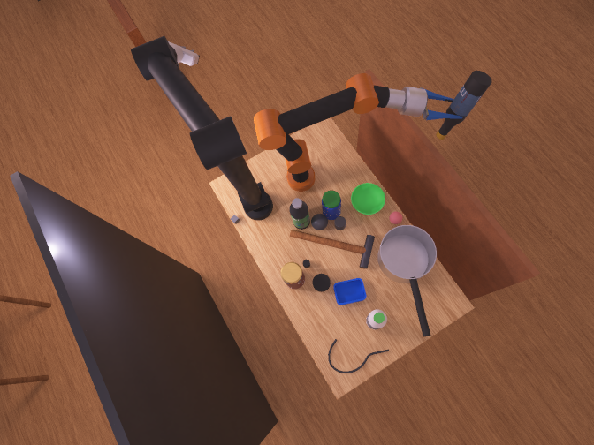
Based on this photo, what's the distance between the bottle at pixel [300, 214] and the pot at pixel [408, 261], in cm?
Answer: 39
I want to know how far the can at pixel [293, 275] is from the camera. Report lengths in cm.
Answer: 120
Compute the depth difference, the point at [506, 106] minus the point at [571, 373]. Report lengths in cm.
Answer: 46
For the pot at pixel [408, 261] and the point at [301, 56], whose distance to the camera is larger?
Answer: point at [301, 56]
